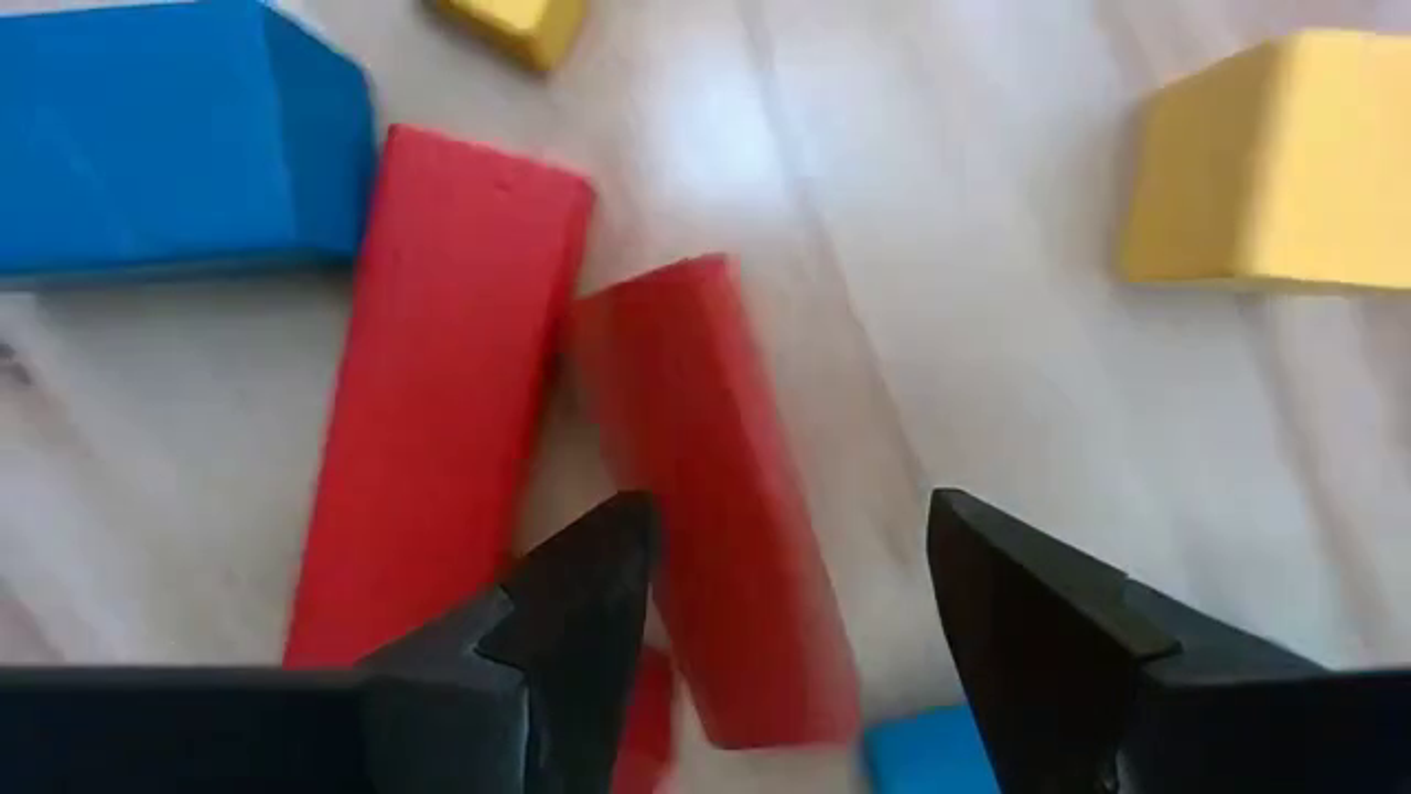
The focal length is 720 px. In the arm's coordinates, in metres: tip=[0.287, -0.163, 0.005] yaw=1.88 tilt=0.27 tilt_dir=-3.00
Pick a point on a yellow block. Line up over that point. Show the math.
Yellow block: at (1271, 199)
Spot straight below the gripper: (785, 524)
Offset right in the picture ≈ 0.058 m
Offset up in the picture ≈ 0.046 m
Picture right, in the arm's axes = (cos(yaw), sin(yaw)) = (cos(1.88), sin(1.88)) = (-0.304, 0.953)
Picture up, in the arm's axes = (-sin(yaw), cos(yaw)) = (-0.953, -0.304)
Move = offset right × picture right + offset up × picture up = 0.058 × (-0.304, 0.953) + 0.046 × (-0.953, -0.304) = (-0.061, 0.041) m
Target = tip + move = (0.287, -0.163) + (-0.061, 0.041) = (0.226, -0.122) m
Distance to move = √((-0.061)² + 0.041²) = 0.073 m
Lined up already (within 0.02 m)? 0.073 ≥ 0.02, so no
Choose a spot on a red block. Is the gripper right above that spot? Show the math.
Red block: at (477, 223)
Spot straight below the gripper: (785, 524)
Offset right in the picture ≈ -0.044 m
Offset up in the picture ≈ 0.043 m
Picture right, in the arm's axes = (cos(yaw), sin(yaw)) = (cos(1.88), sin(1.88)) = (-0.304, 0.953)
Picture up, in the arm's axes = (-sin(yaw), cos(yaw)) = (-0.953, -0.304)
Move = offset right × picture right + offset up × picture up = -0.044 × (-0.304, 0.953) + 0.043 × (-0.953, -0.304) = (-0.028, -0.055) m
Target = tip + move = (0.287, -0.163) + (-0.028, -0.055) = (0.259, -0.218) m
Distance to move = √((-0.028)² + (-0.055)²) = 0.062 m
Lined up (within 0.02 m)? 0.062 ≥ 0.02, so no
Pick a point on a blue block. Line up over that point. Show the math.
Blue block: at (188, 111)
Spot straight below the gripper: (785, 524)
Offset right in the picture ≈ -0.072 m
Offset up in the picture ≈ 0.054 m
Picture right, in the arm's axes = (cos(yaw), sin(yaw)) = (cos(1.88), sin(1.88)) = (-0.304, 0.953)
Picture up, in the arm's axes = (-sin(yaw), cos(yaw)) = (-0.953, -0.304)
Move = offset right × picture right + offset up × picture up = -0.072 × (-0.304, 0.953) + 0.054 × (-0.953, -0.304) = (-0.030, -0.085) m
Target = tip + move = (0.287, -0.163) + (-0.030, -0.085) = (0.257, -0.248) m
Distance to move = √((-0.030)² + (-0.085)²) = 0.090 m
Lined up already (within 0.02 m)? 0.090 ≥ 0.02, so no
